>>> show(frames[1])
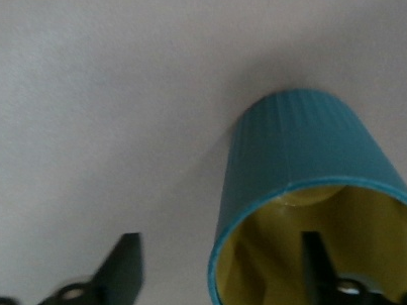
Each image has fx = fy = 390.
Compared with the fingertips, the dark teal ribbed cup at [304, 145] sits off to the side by 32 mm right.
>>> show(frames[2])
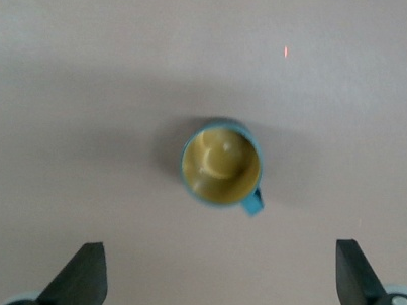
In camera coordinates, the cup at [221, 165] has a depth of 468 mm.
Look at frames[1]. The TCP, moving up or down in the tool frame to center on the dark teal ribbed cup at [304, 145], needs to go 47 mm up.
